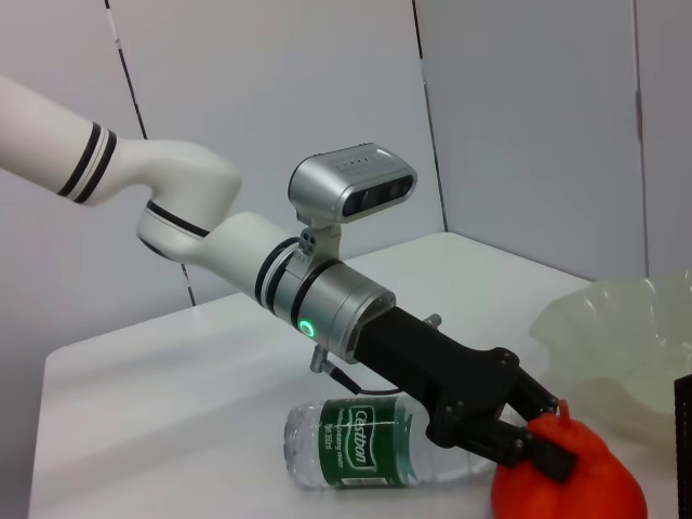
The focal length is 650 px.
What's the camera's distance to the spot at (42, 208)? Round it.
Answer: roughly 0.83 m
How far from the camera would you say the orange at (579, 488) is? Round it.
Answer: roughly 0.35 m
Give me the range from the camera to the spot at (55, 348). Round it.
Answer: roughly 0.87 m
